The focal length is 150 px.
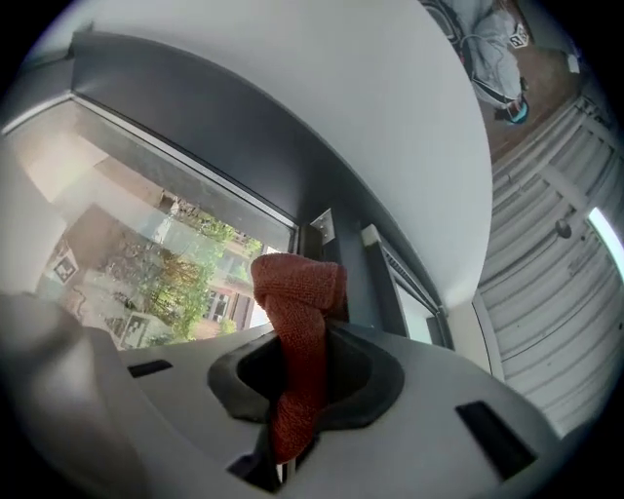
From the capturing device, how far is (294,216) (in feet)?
0.753

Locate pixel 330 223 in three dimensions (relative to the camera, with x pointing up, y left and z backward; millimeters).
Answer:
(35, -30, -219)

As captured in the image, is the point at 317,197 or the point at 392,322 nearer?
the point at 392,322

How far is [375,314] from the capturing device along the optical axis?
5.32 inches

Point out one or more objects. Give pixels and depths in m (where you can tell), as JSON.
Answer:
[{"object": "cloth", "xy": [297, 293], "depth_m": 0.084}, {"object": "glass", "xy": [127, 234]}]

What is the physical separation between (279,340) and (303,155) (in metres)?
0.190

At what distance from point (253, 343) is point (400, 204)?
30.3 cm

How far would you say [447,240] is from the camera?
1.061 feet

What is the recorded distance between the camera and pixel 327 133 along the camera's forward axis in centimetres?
16.9

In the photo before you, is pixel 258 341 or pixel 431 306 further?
pixel 431 306

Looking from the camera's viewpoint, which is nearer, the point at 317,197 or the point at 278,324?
the point at 278,324

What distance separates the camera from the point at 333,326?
3.35 inches

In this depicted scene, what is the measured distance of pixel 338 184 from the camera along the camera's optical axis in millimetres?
194

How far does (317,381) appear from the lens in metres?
0.072

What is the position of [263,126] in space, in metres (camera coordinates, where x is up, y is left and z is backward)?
(0.138, 0.053, -0.137)

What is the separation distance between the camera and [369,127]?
0.160m

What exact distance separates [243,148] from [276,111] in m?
0.060

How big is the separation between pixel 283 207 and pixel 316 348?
19.0 cm
